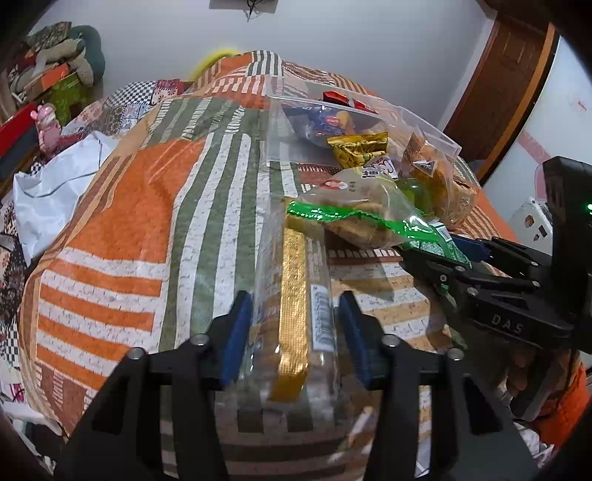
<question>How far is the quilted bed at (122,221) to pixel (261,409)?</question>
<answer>17.3 centimetres</answer>
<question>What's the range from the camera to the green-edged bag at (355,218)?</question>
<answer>12.1 centimetres</answer>
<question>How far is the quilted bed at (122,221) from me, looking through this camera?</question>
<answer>14.9 centimetres</answer>
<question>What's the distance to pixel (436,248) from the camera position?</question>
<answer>15.2 centimetres</answer>
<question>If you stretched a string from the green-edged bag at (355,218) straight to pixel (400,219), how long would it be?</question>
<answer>2.6 centimetres</answer>
